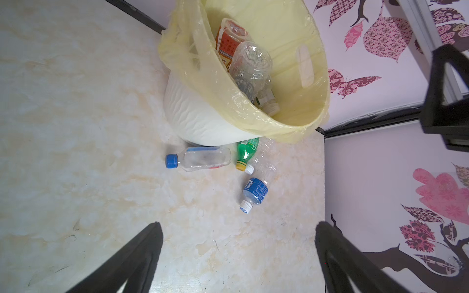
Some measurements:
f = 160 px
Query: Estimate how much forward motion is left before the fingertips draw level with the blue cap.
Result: Roughly 25.8 cm.
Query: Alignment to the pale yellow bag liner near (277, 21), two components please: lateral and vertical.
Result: You'd go 8.9 cm right and 14.0 cm up.
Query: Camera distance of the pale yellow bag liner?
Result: About 34.2 cm.
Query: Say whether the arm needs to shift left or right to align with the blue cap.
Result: Confirmed: left.
